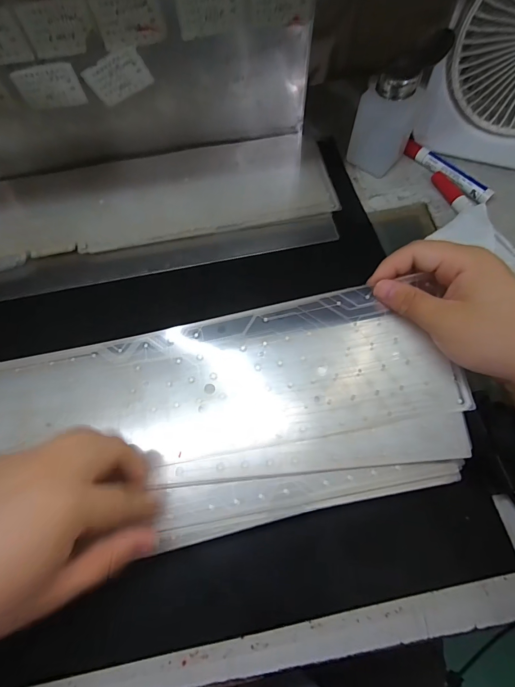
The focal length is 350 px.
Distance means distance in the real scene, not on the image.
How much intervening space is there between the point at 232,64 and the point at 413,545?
0.48 m

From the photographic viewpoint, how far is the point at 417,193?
1.350 feet

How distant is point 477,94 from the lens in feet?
1.21

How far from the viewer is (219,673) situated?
23.9cm

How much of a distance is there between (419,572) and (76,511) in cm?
24.2

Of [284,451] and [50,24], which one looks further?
[50,24]

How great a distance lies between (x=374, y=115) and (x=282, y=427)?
0.34 meters

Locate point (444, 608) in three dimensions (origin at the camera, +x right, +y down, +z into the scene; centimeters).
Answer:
(13.5, 19.0, 25.3)

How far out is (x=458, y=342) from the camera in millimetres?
235

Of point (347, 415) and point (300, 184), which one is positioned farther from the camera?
point (300, 184)

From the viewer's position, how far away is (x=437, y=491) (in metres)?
0.28

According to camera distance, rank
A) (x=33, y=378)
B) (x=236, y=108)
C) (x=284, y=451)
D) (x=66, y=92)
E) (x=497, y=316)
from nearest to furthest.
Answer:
(x=497, y=316)
(x=284, y=451)
(x=33, y=378)
(x=66, y=92)
(x=236, y=108)

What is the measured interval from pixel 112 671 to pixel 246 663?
0.09m

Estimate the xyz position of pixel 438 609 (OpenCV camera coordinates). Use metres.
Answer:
(0.130, 0.191, 0.252)

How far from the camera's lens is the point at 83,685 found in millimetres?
241

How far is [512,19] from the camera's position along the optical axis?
1.028 ft

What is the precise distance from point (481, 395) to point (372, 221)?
0.22m

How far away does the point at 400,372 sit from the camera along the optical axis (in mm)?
279

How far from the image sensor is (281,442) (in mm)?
271

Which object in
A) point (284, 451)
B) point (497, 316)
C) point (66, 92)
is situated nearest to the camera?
point (497, 316)

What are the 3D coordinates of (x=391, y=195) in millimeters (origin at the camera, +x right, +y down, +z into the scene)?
(157, -174, 413)

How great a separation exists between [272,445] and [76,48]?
402 millimetres

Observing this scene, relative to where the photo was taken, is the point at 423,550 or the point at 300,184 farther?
the point at 300,184
